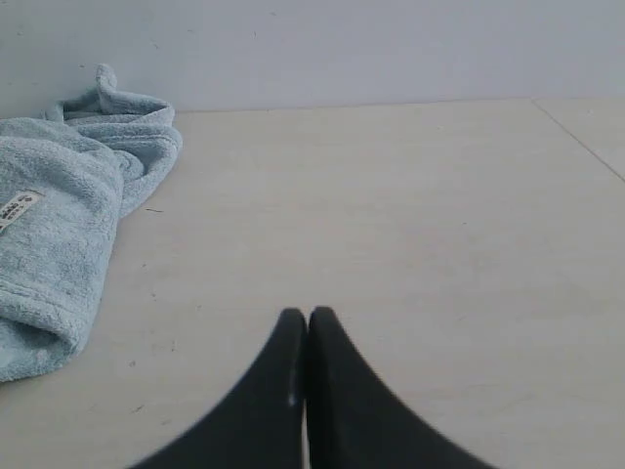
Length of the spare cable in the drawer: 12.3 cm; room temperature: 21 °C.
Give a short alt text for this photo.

Blue towel on a pale tabletop

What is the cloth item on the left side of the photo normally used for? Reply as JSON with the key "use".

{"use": "drying or wiping things"}

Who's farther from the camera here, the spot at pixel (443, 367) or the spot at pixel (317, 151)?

The farther one is the spot at pixel (317, 151).

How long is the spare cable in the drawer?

The spare cable in the drawer is 12.3 cm long.

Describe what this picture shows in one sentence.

A crumpled light blue towel with a label lies at the left of a pale, mostly empty tabletop, with dark gripper fingers at the bottom of the view.

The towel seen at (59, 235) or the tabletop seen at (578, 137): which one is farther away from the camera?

The tabletop, it's more distant.

